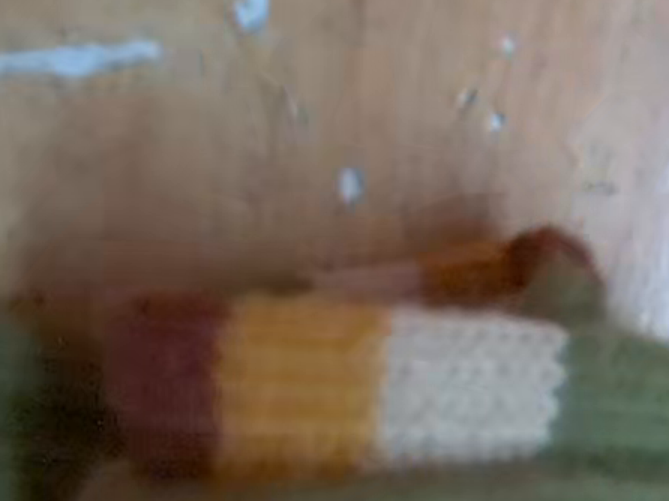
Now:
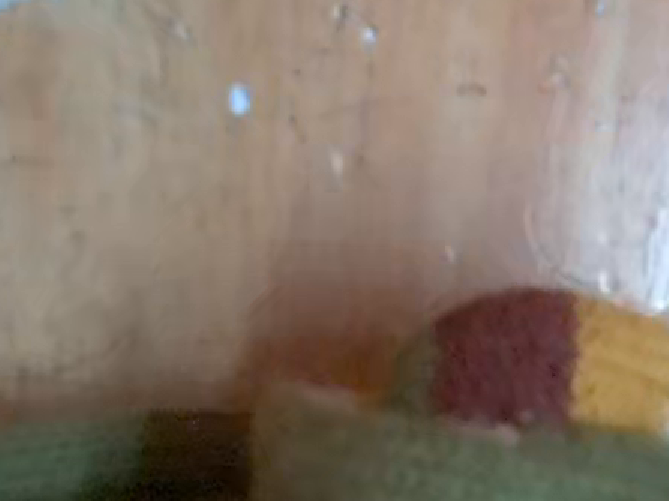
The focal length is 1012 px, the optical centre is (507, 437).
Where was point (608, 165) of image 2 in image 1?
out of view
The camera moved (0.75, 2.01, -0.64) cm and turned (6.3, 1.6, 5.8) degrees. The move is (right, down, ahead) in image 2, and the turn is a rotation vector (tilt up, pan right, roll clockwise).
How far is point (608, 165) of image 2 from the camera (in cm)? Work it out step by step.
In image 1: out of view, so can't triangulate
Depth by eye ≈ 10.2 cm
